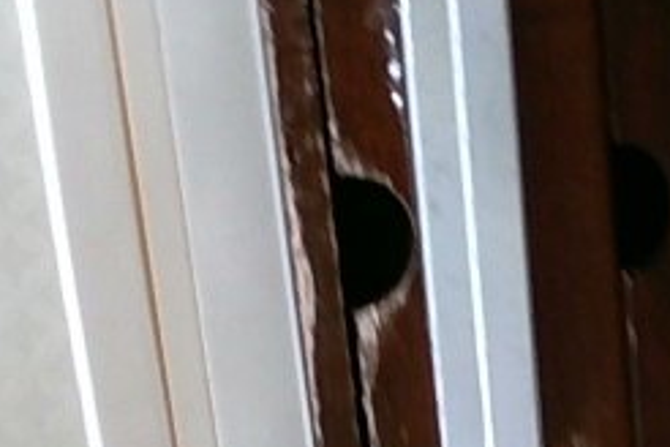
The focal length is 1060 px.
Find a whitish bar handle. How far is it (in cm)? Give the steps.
Position in the image: (469, 197)
Edges: (417, 203), (520, 195)
Size in the image = sqrt((520 - 417)**2 + (203 - 195)**2) = 103 px
Actual size ~ 2.9 cm
Depth = focal length * actual size / size in the image = 1060 * 2.9 / 103 = 29.8 cm
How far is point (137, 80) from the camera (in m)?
0.30
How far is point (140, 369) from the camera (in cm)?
31.1
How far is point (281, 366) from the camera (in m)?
0.32
